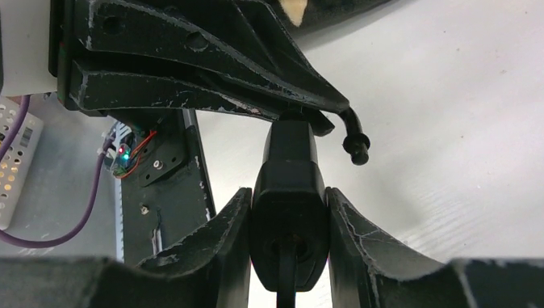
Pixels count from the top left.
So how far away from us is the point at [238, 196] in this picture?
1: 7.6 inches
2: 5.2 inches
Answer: 2
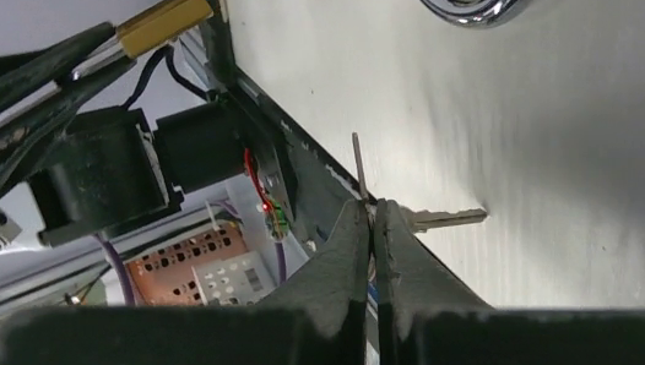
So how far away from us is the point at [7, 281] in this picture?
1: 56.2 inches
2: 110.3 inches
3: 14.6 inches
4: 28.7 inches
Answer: 4
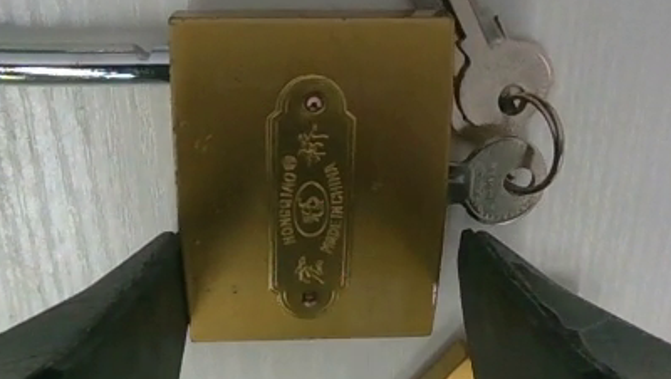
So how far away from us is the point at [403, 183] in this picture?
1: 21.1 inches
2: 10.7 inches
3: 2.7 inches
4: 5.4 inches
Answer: 4
